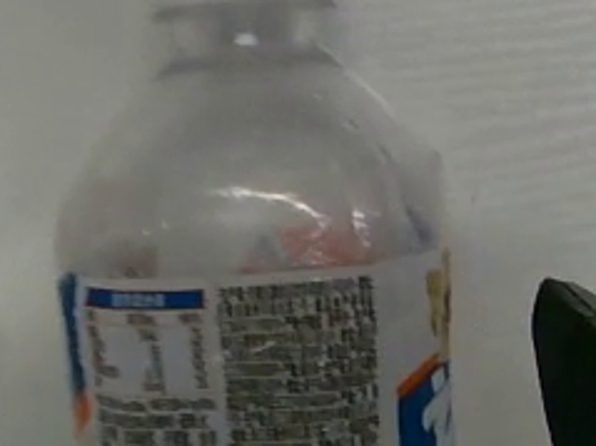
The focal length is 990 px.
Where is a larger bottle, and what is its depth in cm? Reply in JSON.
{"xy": [258, 257], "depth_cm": 15.5}
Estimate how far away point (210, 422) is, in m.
0.154
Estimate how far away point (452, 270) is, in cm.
20.9
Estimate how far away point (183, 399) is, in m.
0.155
